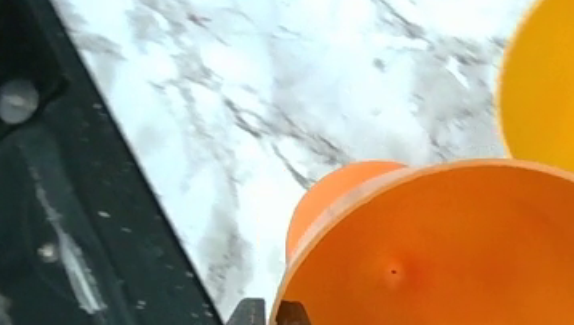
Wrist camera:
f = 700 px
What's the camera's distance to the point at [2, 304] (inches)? approx. 17.2 in
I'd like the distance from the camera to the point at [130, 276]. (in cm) approx. 40.6 cm
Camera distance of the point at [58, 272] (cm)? approx. 42.3 cm
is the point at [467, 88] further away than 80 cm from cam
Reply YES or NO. NO
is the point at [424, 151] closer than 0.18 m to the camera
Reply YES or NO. NO
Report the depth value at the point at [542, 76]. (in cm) approx. 19.8 cm
